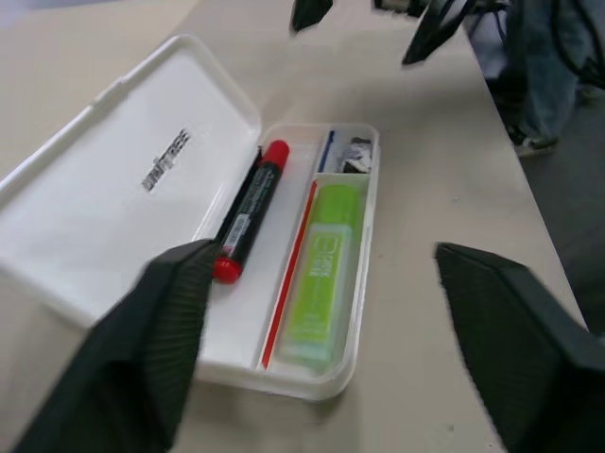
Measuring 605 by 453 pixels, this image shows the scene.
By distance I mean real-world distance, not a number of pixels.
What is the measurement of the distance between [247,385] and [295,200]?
12.1 cm

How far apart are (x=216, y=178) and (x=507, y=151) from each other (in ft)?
0.644

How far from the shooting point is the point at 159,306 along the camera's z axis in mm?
66

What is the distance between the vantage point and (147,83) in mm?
202

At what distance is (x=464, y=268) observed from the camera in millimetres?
87

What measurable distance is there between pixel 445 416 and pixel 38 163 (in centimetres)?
19.0

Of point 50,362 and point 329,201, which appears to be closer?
point 50,362

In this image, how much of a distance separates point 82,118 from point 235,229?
0.092 meters

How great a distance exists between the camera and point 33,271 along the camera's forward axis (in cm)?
14.3

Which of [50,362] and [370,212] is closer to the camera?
[50,362]

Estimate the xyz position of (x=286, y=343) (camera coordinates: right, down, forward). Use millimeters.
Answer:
(-7, 53, 173)

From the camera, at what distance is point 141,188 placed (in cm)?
18.7

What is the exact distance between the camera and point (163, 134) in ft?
0.673

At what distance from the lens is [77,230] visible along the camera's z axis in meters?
0.158

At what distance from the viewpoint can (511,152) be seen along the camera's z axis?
25.2 centimetres

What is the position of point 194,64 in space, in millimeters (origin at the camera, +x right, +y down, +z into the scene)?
(-68, -105, 237)

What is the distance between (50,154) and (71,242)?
0.037 metres

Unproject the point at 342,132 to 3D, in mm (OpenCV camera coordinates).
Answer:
(31, -74, 286)

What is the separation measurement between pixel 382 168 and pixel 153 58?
0.157 meters

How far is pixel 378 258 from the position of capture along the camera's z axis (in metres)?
0.202

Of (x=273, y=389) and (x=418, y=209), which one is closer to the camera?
(x=273, y=389)
